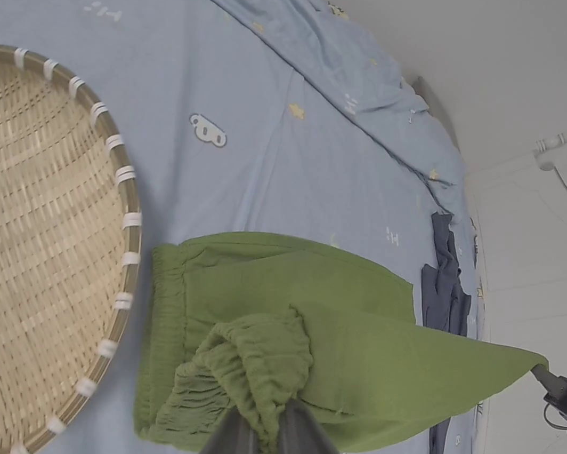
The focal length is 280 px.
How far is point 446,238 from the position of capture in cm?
74.5

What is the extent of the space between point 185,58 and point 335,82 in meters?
0.33

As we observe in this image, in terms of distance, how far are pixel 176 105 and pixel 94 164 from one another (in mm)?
156

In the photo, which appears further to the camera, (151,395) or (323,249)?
(323,249)

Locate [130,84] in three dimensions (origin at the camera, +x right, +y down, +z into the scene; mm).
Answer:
(-168, -167, 271)

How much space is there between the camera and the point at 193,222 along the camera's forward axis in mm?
274

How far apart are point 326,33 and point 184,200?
1.603ft

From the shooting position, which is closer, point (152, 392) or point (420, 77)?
point (152, 392)

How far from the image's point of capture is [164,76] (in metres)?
0.30

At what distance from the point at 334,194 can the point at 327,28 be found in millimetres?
415

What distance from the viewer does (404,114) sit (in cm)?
67.6

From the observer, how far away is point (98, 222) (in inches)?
7.20

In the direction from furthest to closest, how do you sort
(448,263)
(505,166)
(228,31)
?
(505,166) > (448,263) > (228,31)

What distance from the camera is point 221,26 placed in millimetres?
406

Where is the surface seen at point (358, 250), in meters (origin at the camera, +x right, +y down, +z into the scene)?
(0.127, 0.037, 0.455)

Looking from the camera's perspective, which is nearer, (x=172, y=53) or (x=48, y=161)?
(x=48, y=161)

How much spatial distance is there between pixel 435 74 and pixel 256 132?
153.3 cm

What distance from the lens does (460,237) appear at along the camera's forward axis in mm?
931

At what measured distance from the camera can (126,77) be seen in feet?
0.89

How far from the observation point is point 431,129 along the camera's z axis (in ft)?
2.57

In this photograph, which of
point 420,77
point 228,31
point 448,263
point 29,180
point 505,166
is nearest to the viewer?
point 29,180

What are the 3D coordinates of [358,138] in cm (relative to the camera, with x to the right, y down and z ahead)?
(16.0, -19.1, 57.8)

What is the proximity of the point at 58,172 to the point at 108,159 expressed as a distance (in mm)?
51
